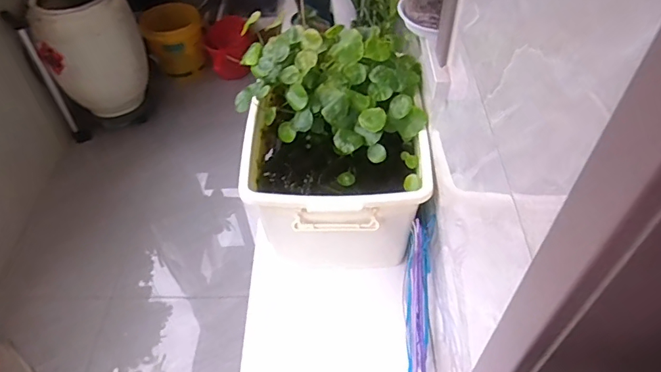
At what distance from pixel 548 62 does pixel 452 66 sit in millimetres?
390

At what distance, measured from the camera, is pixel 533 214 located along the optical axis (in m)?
0.477

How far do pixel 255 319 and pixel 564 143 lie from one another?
0.825m

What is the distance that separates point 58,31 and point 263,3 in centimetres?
94.8

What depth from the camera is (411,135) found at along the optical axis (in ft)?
3.513

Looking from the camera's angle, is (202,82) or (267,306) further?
(202,82)

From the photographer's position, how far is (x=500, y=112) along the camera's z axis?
0.553 metres

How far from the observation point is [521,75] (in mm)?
495

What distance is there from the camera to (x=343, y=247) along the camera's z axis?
110.0 centimetres

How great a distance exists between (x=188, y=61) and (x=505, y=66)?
190.0 cm

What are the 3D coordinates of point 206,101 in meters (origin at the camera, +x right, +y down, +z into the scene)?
(-0.618, -0.421, 2.381)

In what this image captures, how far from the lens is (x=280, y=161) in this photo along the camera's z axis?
1.111 m

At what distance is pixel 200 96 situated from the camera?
2339 millimetres

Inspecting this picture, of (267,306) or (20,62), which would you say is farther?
(20,62)

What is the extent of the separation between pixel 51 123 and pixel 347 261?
129.0 centimetres

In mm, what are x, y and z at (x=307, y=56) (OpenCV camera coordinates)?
(-51, -285, 1054)

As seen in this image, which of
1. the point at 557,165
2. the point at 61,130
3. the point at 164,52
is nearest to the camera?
the point at 557,165

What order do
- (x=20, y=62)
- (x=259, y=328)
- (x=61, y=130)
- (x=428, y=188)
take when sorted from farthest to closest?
1. (x=61, y=130)
2. (x=20, y=62)
3. (x=259, y=328)
4. (x=428, y=188)

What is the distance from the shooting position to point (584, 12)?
0.368 m

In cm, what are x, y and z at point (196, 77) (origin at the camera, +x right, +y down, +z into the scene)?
(-63.8, -51.6, 226.7)

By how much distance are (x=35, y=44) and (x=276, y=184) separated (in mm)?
1101

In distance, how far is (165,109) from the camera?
7.245ft

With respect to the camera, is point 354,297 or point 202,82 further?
point 202,82
